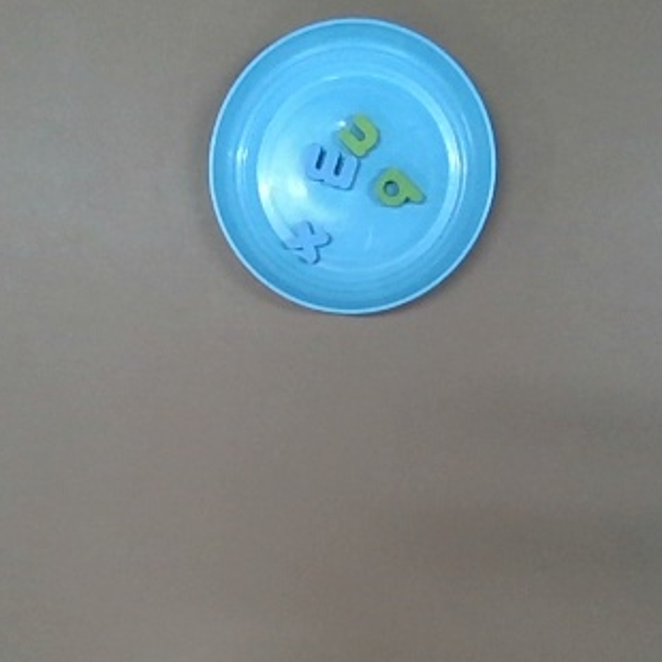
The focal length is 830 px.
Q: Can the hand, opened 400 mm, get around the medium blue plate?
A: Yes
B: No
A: A
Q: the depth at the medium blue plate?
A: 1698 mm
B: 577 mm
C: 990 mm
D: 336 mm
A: B
